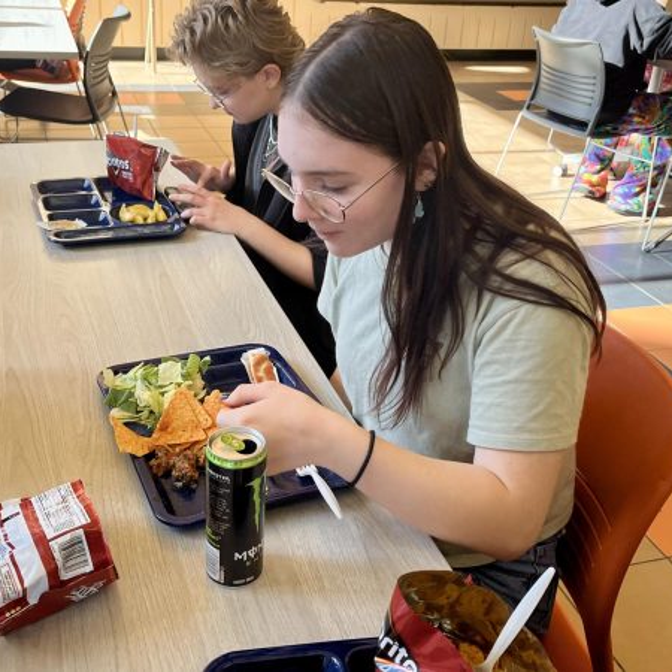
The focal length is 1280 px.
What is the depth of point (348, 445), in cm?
138.3
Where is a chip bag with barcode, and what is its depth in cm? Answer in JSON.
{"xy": [35, 556], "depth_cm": 124.2}
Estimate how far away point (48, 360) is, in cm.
169.6
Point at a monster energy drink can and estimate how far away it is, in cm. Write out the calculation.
Position in the image: (235, 505)
Endpoints: (233, 584), (236, 427)
Apparent size = √((236 - 233)² + (584 - 427)²) = 157 px
True size ≈ 15.3 cm
Distance = focal length · true size / apparent size = 1280 · 15.3 / 157 = 124.7 cm
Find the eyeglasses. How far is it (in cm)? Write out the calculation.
Position in the image: (320, 197)
Endpoints: (260, 173), (390, 173)
Apparent size = 390 - 260 = 130 px
True size ≈ 14.5 cm
Distance = focal length · true size / apparent size = 1280 · 14.5 / 130 = 142.8 cm
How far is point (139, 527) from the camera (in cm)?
140.0
